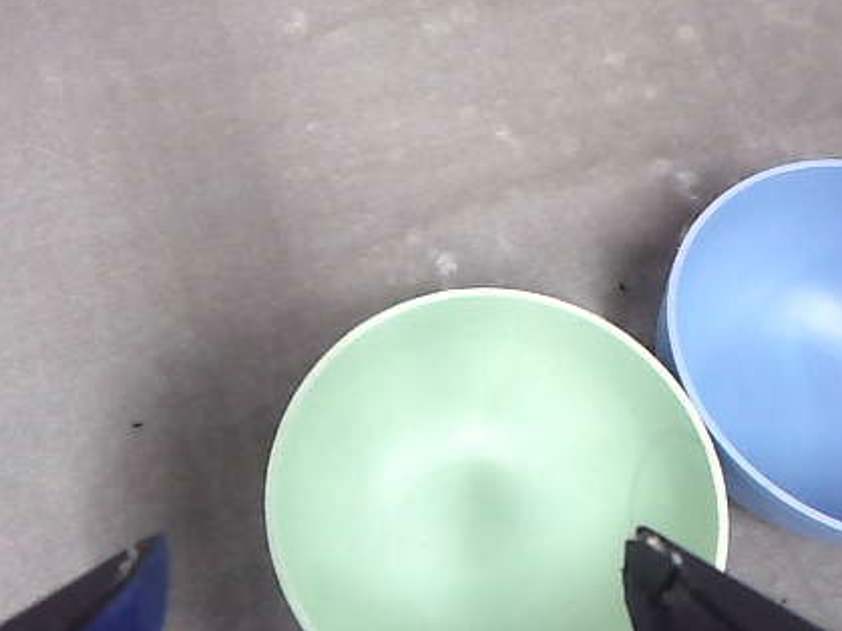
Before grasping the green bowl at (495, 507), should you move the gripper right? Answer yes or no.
Yes
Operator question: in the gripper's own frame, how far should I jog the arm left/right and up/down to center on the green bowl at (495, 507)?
0.038 m right and 0.105 m down
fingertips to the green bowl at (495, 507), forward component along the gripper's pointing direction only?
0.208 m
